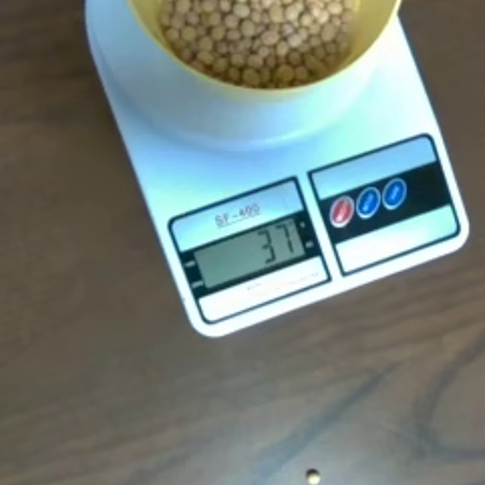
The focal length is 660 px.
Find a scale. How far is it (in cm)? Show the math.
Pixel: (302, 198)
Edges: (131, 157), (411, 57)
Size in the image = √((411 - 131)² + (157 - 57)²) = 297 px
Physical size ≈ 15.0 cm
Depth = focal length × physical size / size in the image = 660 × 15.0 / 297 = 33.3 cm
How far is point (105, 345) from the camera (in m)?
0.334
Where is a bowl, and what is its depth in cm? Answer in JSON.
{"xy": [379, 7], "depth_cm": 28.8}
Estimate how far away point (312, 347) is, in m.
0.347
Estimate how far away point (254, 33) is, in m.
0.298
